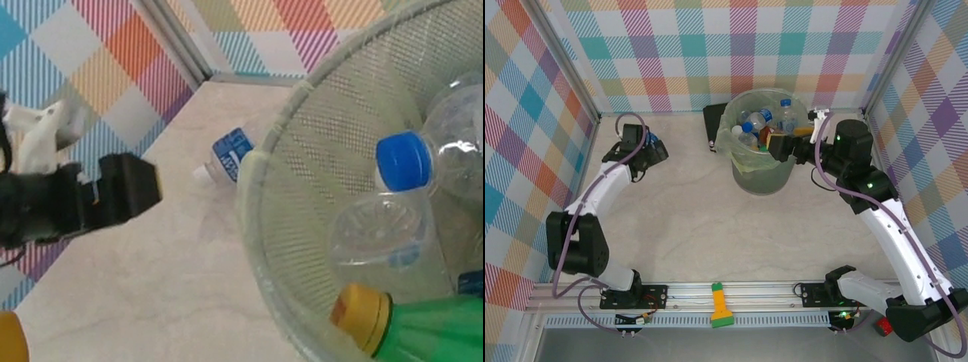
Is pixel column 248, row 164 further away from the camera than the yellow cap at column 362, row 317? Answer yes or no.
Answer: yes
How much is the distance from the yellow cap at column 362, row 317 to the blue cap at column 403, row 163?
Answer: 0.086 m
Identify whichever of pixel column 273, row 40 and the blue cap at column 403, row 163 lies farther from the camera.
Answer: pixel column 273, row 40
